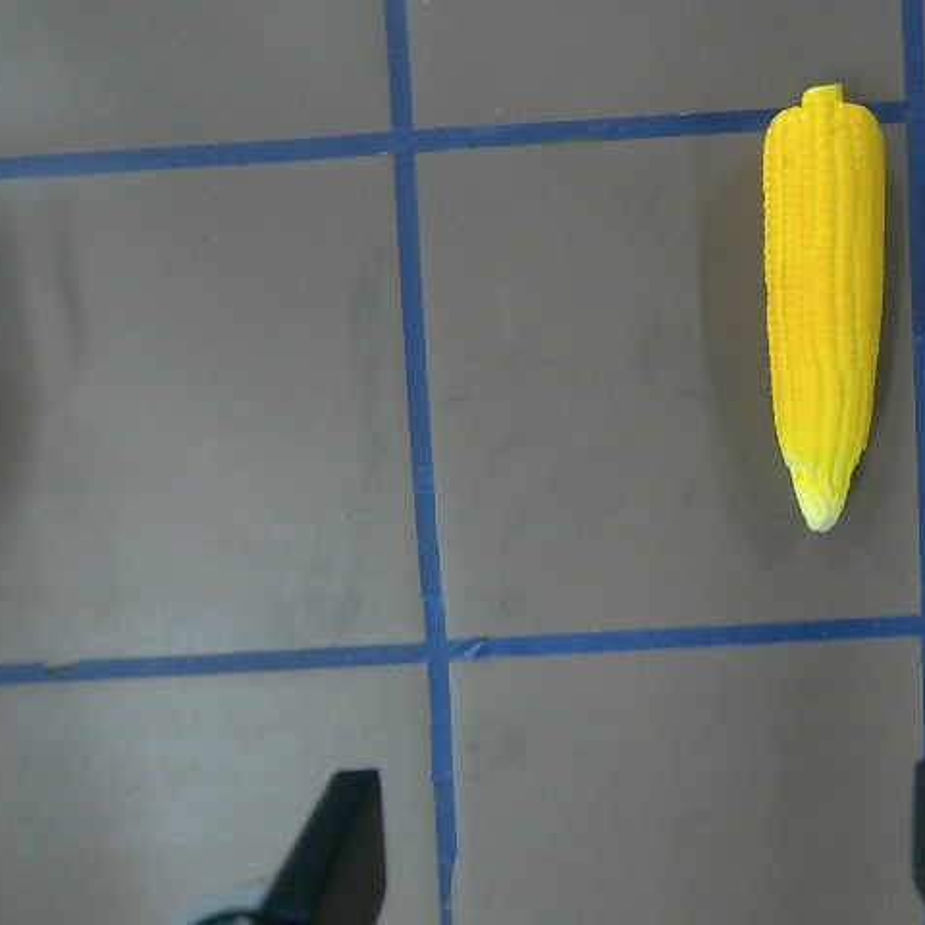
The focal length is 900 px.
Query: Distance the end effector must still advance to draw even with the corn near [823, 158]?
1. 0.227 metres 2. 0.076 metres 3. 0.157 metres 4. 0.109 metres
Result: 1.
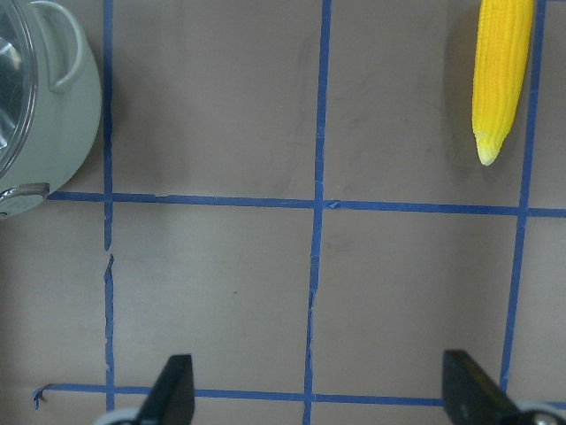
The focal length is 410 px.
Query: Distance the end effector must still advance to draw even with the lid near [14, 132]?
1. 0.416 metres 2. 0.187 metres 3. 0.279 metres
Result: 2.
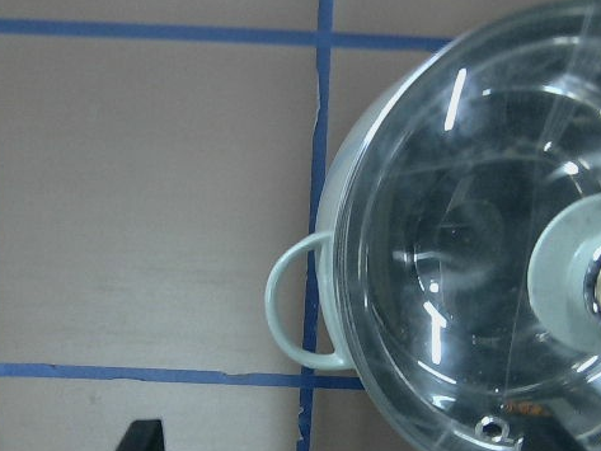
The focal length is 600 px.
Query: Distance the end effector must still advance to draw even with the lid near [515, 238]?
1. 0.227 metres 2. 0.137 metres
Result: 1.
